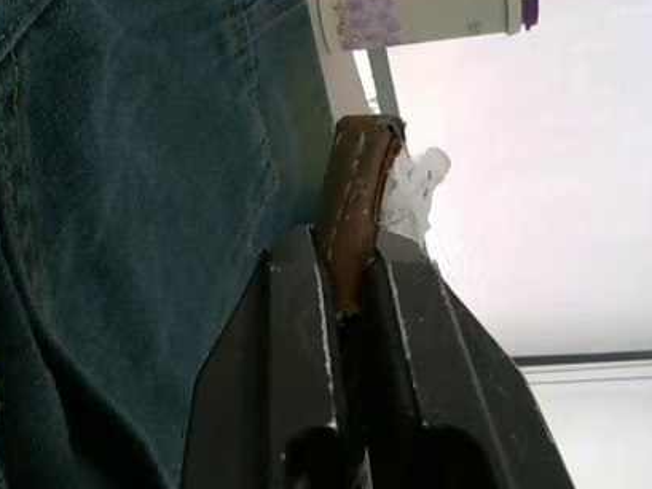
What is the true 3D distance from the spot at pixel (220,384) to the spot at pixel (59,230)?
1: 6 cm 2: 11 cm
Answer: 2
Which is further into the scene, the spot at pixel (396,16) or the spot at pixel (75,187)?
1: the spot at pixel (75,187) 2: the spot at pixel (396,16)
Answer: 2
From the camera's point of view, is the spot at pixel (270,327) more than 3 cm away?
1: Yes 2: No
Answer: 1
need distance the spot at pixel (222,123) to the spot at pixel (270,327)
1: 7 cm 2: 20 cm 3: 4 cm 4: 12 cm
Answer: 2
